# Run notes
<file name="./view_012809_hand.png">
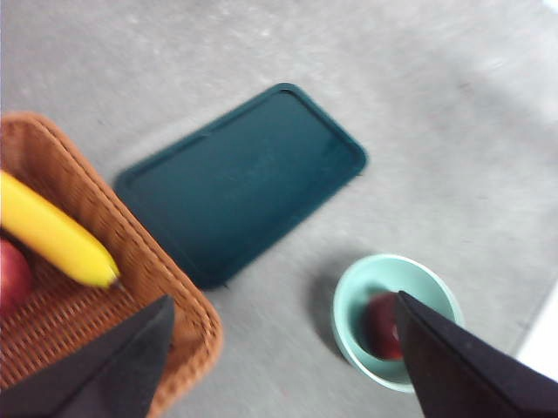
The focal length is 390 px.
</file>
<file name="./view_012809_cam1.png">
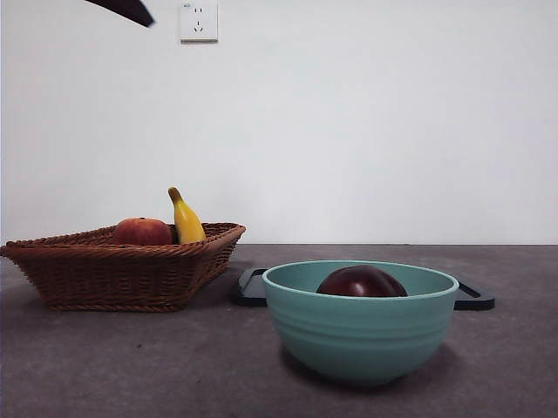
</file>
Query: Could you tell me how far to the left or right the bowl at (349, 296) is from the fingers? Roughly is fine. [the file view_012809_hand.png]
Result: 6 centimeters right
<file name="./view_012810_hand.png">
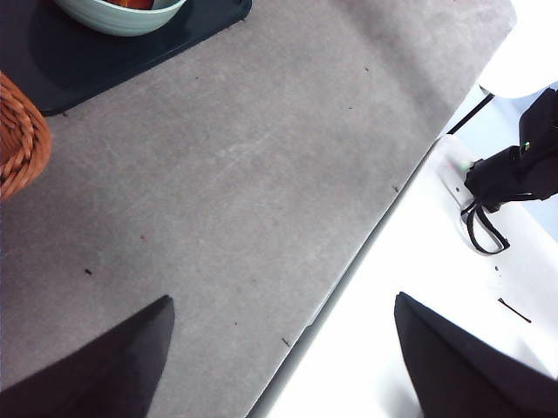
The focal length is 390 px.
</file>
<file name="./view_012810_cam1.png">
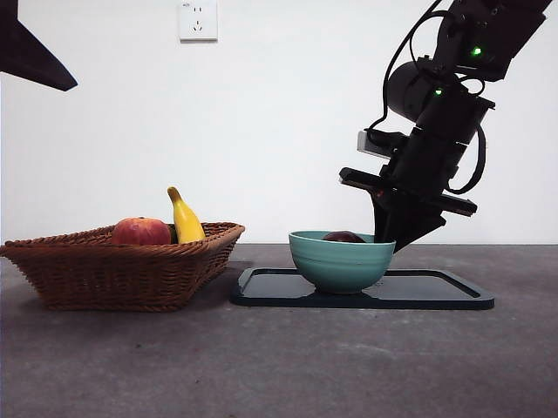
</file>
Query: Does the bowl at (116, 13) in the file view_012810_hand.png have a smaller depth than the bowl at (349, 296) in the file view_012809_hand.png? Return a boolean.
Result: true
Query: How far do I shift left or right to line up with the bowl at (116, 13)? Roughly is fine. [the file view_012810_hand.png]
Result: 12 centimeters left
